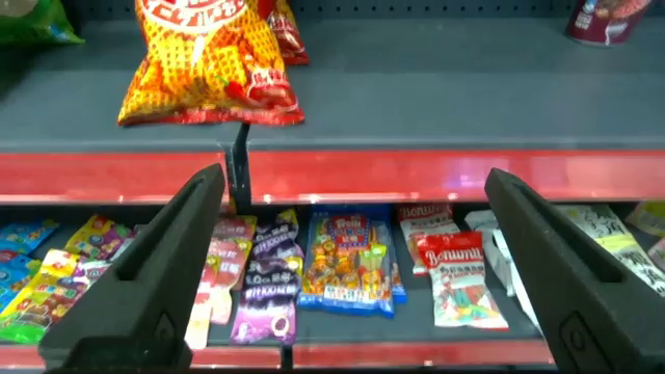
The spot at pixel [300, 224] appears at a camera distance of 58.7 cm.
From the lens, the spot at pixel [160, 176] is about 23.5 cm away.
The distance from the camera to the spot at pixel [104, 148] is 23.2 cm.
